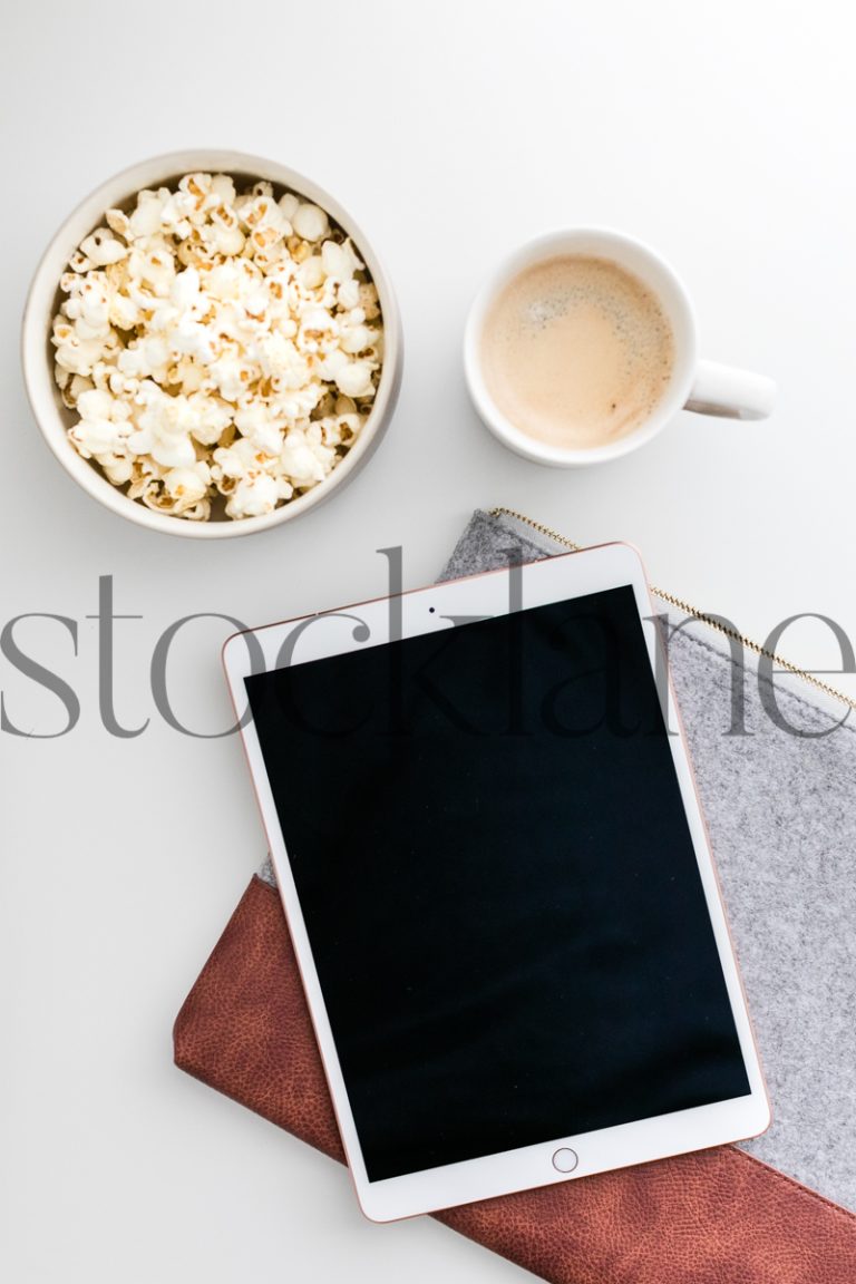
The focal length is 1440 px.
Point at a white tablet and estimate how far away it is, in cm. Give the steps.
Location: (497, 884)
Edges: (425, 591), (568, 1176)
Apparent size = sqrt((568 - 425)^2 + (1176 - 591)^2) = 602 px
Actual size ≈ 25.5 cm
Depth = focal length * actual size / apparent size = 1440 * 25.5 / 602 = 61.0 cm
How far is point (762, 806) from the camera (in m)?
0.625
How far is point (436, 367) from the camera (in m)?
0.624
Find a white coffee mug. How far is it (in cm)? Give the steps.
Location: (687, 363)
Edges: (472, 310), (774, 397)
Apparent size = sqrt((774 - 472)^2 + (397 - 310)^2) = 314 px
Actual size ≈ 12.3 cm
Depth = focal length * actual size / apparent size = 1440 * 12.3 / 314 = 56.4 cm
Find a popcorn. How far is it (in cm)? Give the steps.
Location: (217, 348)
Edges: (204, 521), (225, 176)
Apparent size = sqrt((225 - 204)^2 + (521 - 176)^2) = 346 px
Actual size ≈ 13.4 cm
Depth = focal length * actual size / apparent size = 1440 * 13.4 / 346 = 55.8 cm
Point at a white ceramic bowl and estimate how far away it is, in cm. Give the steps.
Location: (49, 309)
Edges: (45, 254), (376, 444)
Apparent size = sqrt((376 - 45)^2 + (444 - 254)^2) = 382 px
Actual size ≈ 14.9 cm
Depth = focal length * actual size / apparent size = 1440 * 14.9 / 382 = 56.2 cm
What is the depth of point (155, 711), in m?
0.639
